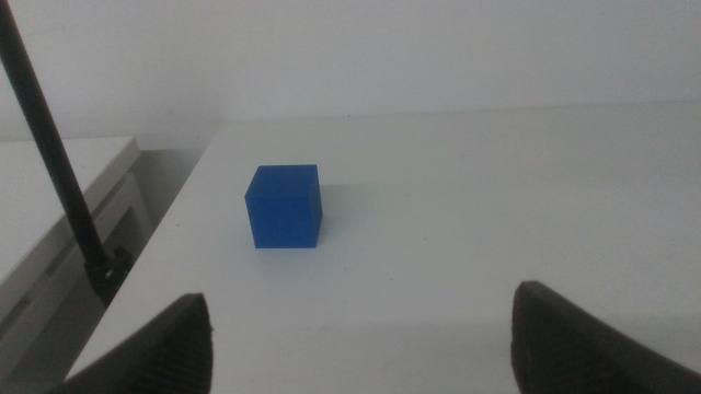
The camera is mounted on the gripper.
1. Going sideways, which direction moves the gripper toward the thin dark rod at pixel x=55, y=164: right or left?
left
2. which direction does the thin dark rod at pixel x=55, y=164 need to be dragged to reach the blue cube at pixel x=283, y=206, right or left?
right
